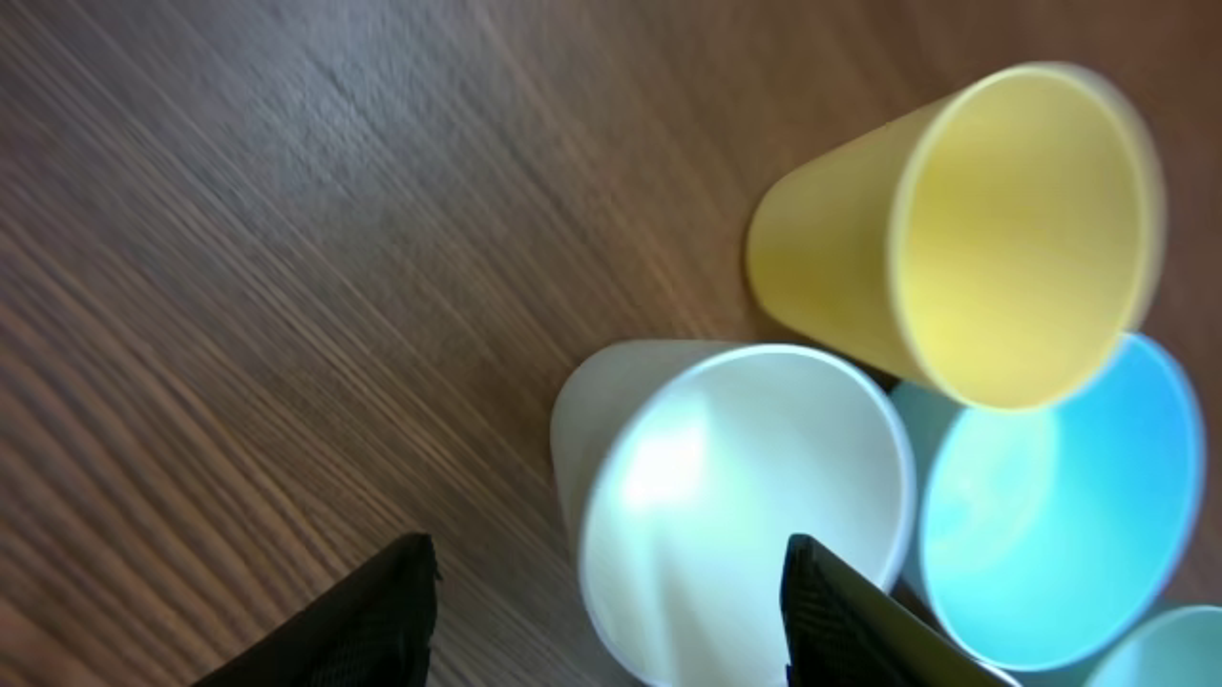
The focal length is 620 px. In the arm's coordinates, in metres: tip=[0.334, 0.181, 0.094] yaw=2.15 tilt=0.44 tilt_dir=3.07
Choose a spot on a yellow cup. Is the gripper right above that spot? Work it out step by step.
Yellow cup: at (957, 241)
Spot straight below the gripper: (517, 413)
Gap right in the picture ≈ 0.123 m
Gap up in the picture ≈ 0.055 m
Picture right, in the arm's axes = (cos(yaw), sin(yaw)) = (cos(2.15), sin(2.15)) = (-0.547, 0.837)
Picture up, in the arm's axes = (-sin(yaw), cos(yaw)) = (-0.837, -0.547)
Move = gap right × picture right + gap up × picture up = 0.123 × (-0.547, 0.837) + 0.055 × (-0.837, -0.547) = (-0.113, 0.073) m
Goal = tip + move = (0.334, 0.181) + (-0.113, 0.073) = (0.221, 0.254) m
Length of the move = √((-0.113)² + 0.073²) = 0.135 m
Lined up (within 0.02 m)? 0.135 ≥ 0.02, so no
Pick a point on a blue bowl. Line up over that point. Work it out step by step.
Blue bowl: at (1062, 483)
Spot straight below the gripper: (517, 413)
Gap right in the picture ≈ 0.219 m
Gap up in the picture ≈ -0.039 m
Picture right, in the arm's axes = (cos(yaw), sin(yaw)) = (cos(2.15), sin(2.15)) = (-0.547, 0.837)
Picture up, in the arm's axes = (-sin(yaw), cos(yaw)) = (-0.837, -0.547)
Move = gap right × picture right + gap up × picture up = 0.219 × (-0.547, 0.837) + (-0.039) × (-0.837, -0.547) = (-0.087, 0.205) m
Goal = tip + move = (0.334, 0.181) + (-0.087, 0.205) = (0.247, 0.386) m
Length of the move = √((-0.087)² + 0.205²) = 0.223 m
Lined up before moving (within 0.02 m)? 0.223 ≥ 0.02, so no
